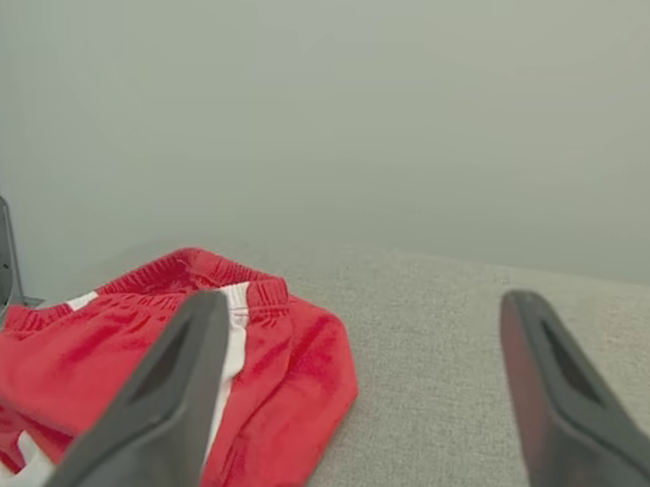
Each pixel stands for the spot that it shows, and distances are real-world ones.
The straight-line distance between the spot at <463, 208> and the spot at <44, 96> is fifty-four centimetres.
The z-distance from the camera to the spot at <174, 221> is ninety centimetres.
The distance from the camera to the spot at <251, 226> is eighty-seven centimetres.
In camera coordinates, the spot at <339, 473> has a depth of thirty centimetres.
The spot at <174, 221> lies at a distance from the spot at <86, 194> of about thirteen centimetres.
